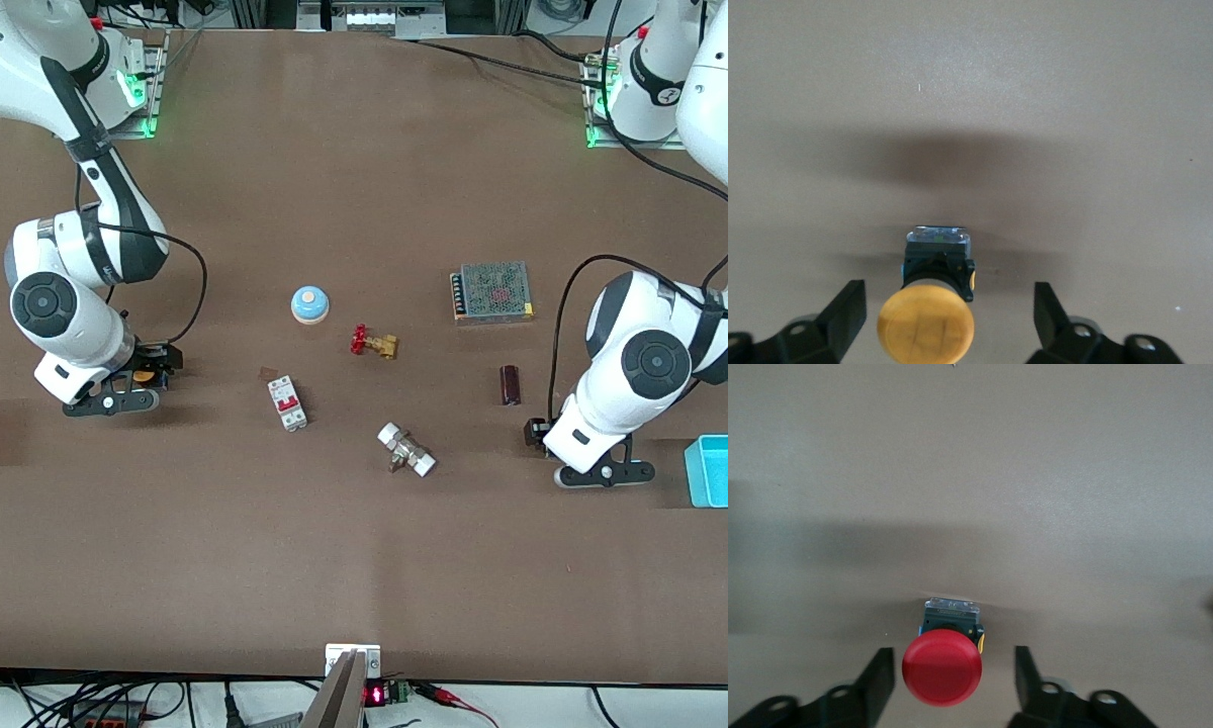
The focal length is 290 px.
1. Let me know the depth of the yellow button located at x=927, y=327. A rough figure will do.
11 centimetres
